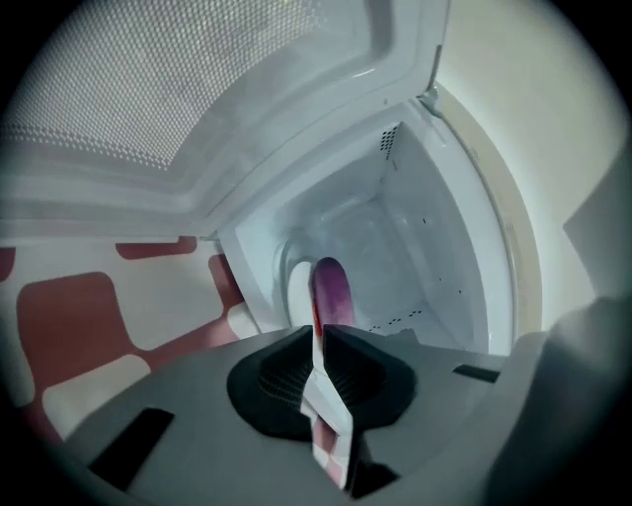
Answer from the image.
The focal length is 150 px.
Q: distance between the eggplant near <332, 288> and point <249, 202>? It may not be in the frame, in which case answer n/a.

130 millimetres

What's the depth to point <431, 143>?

78 millimetres

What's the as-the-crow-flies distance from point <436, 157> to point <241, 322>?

244 millimetres

